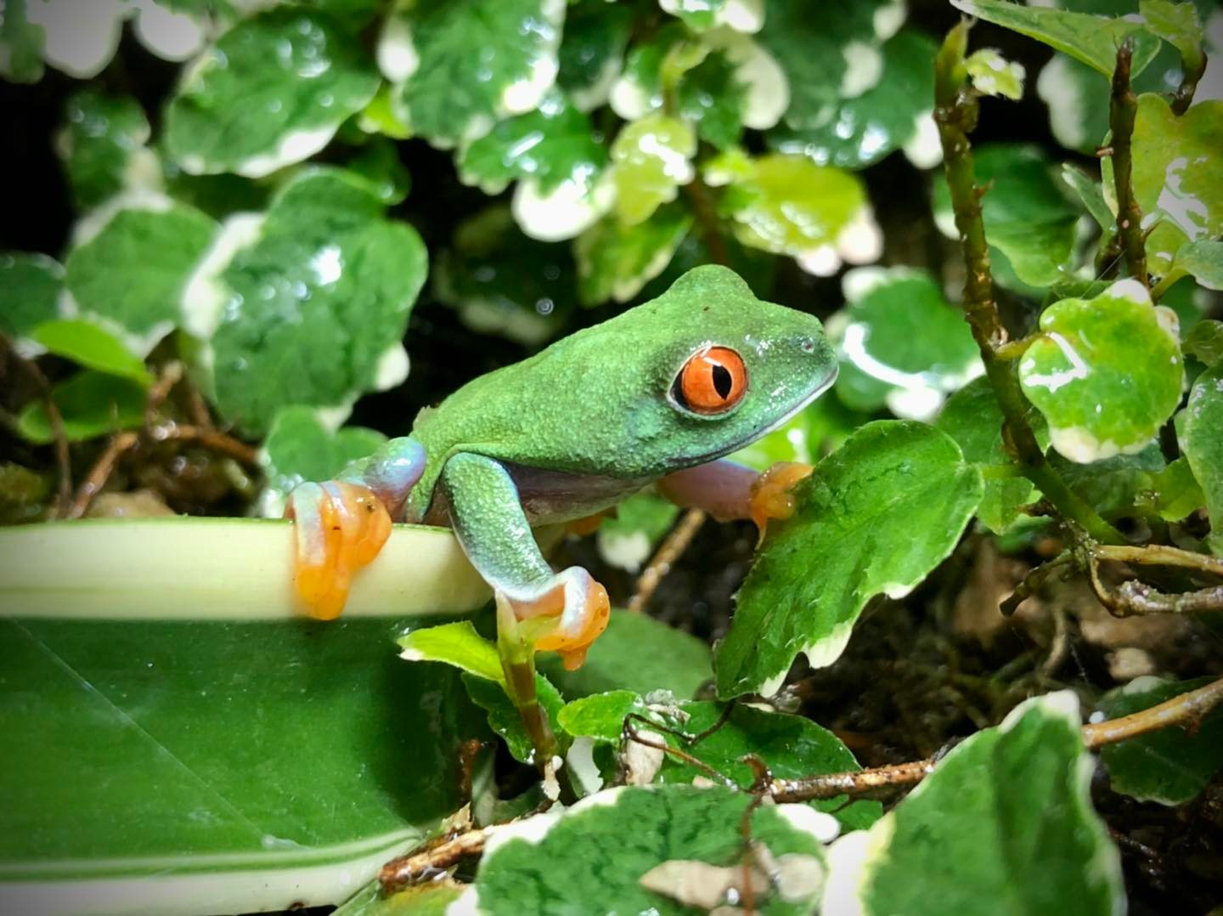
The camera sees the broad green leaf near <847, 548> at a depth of 134 mm.
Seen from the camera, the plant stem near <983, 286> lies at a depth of 130 mm.
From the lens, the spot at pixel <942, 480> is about 130 mm away.
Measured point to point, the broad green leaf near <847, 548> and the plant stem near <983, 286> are 29 mm apart.
